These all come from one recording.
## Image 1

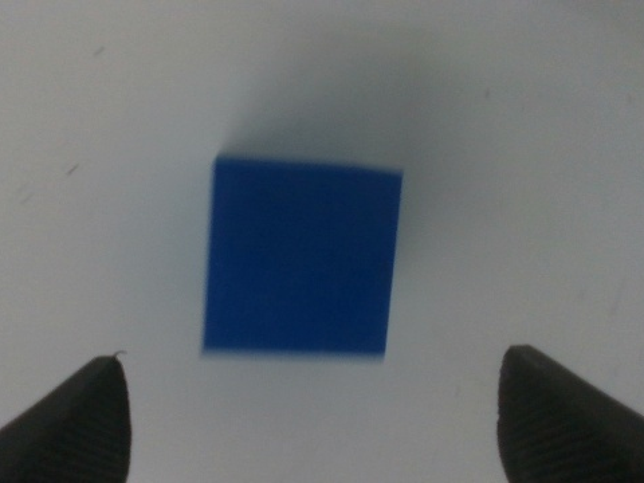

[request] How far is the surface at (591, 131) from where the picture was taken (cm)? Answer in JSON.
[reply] {"answer_cm": 22.1}
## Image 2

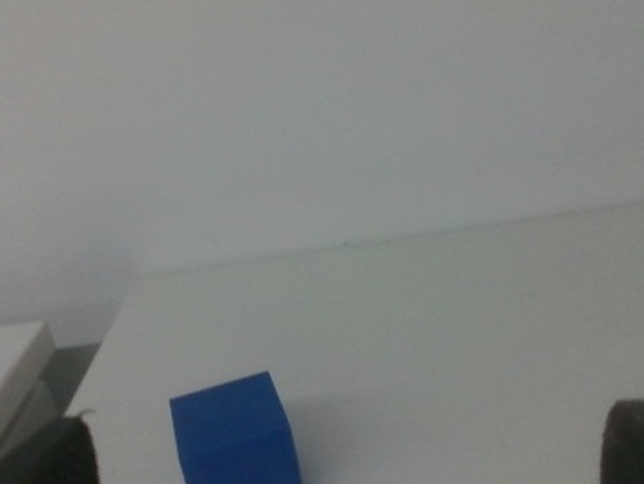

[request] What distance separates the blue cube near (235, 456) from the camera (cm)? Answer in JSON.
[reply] {"answer_cm": 35.7}
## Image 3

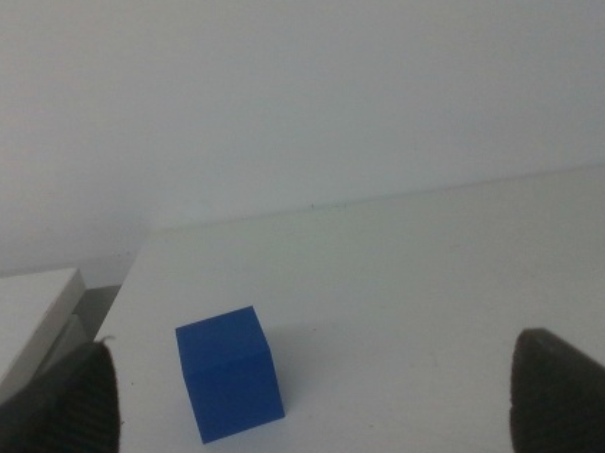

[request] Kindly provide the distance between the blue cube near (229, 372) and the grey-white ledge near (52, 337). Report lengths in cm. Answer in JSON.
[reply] {"answer_cm": 26.0}
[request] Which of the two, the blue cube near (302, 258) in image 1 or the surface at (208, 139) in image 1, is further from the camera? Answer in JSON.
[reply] {"answer": "surface at (208, 139) in image 1"}
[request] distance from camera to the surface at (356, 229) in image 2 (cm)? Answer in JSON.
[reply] {"answer_cm": 64.5}
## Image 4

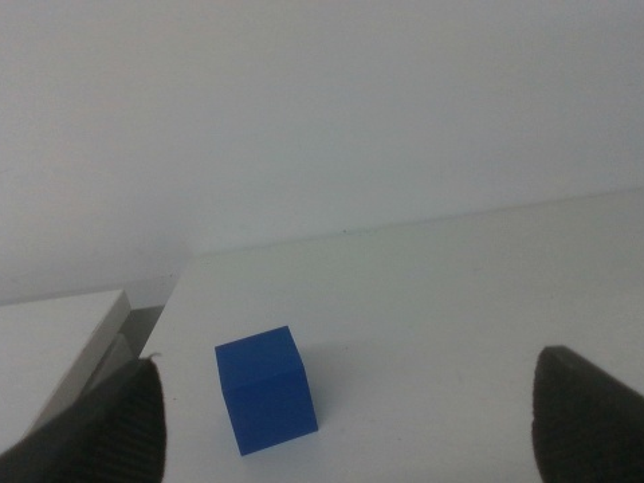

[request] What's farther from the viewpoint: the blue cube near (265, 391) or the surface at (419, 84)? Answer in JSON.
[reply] {"answer": "surface at (419, 84)"}
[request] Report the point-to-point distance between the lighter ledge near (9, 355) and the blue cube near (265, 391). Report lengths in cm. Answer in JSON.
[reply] {"answer_cm": 30.7}
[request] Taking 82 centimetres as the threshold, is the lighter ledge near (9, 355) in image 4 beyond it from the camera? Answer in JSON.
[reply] {"answer": false}
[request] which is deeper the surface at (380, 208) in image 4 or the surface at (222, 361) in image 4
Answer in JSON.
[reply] {"answer": "surface at (380, 208) in image 4"}
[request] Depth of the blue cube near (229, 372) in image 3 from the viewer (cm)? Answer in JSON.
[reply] {"answer_cm": 36.0}
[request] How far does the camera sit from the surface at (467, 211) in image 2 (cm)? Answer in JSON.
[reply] {"answer_cm": 63.5}
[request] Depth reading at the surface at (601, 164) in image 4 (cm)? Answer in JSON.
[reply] {"answer_cm": 60.5}
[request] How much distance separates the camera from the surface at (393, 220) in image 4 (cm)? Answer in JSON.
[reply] {"answer_cm": 64.1}
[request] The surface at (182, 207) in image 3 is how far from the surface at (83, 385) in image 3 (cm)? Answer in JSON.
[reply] {"answer_cm": 56.2}
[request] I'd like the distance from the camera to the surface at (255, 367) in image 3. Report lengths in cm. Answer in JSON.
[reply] {"answer_cm": 36.3}
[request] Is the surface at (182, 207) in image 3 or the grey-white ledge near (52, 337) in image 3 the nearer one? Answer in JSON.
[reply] {"answer": "grey-white ledge near (52, 337) in image 3"}
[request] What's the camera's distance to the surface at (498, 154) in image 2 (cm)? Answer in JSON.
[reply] {"answer_cm": 61.5}
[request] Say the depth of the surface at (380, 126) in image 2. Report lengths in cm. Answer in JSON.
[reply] {"answer_cm": 60.8}
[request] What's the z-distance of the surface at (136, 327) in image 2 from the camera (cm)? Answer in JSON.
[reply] {"answer_cm": 58.6}
